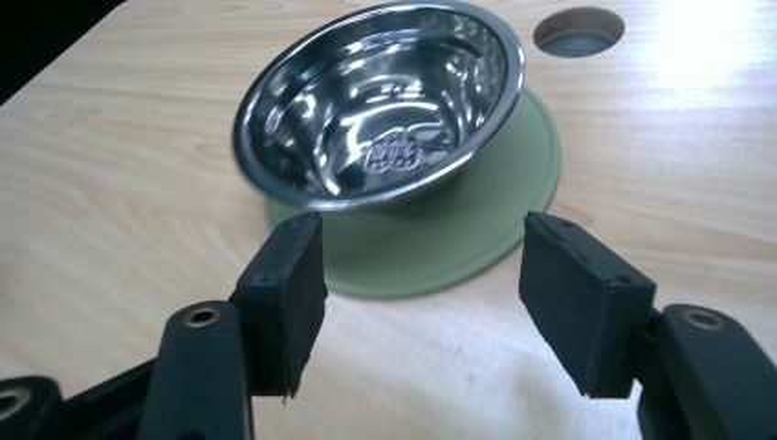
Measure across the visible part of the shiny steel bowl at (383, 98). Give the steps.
Actual span ~ 13.5 cm
Edge pixels: (241, 164), (519, 45)
Span in the image = sqrt((519 - 241)**2 + (164 - 45)**2) = 302 px
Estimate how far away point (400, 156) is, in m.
0.21
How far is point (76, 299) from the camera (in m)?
0.23
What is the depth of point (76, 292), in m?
0.23
